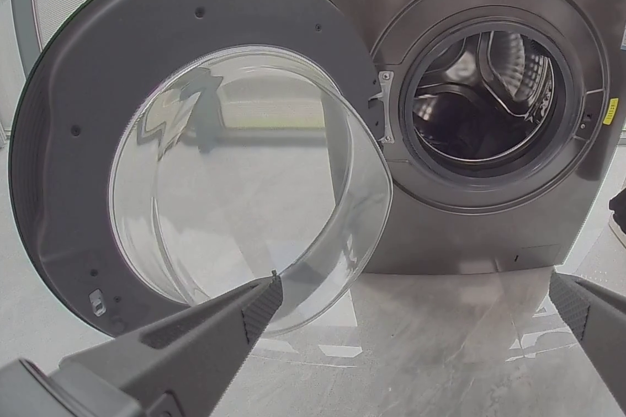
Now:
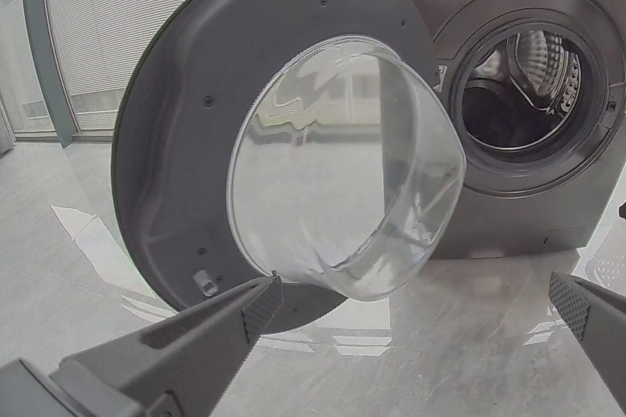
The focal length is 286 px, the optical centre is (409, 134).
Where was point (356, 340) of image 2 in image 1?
[306, 356]
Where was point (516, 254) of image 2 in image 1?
[486, 271]
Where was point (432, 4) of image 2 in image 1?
[374, 3]
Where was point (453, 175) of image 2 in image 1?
[379, 192]
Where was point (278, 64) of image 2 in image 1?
[150, 84]
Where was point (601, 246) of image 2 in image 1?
[581, 263]
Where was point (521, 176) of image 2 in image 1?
[485, 192]
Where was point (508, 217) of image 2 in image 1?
[473, 233]
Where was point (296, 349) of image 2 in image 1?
[247, 362]
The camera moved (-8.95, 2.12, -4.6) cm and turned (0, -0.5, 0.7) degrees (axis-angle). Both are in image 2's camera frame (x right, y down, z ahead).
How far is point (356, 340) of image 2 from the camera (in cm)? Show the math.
Match in image 1: (306, 356)
Lens distortion: too large to triangulate
Depth: about 54.5 cm
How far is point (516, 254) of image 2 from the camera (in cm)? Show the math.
Match in image 1: (486, 271)
Lens distortion: too large to triangulate
Depth: about 74.0 cm
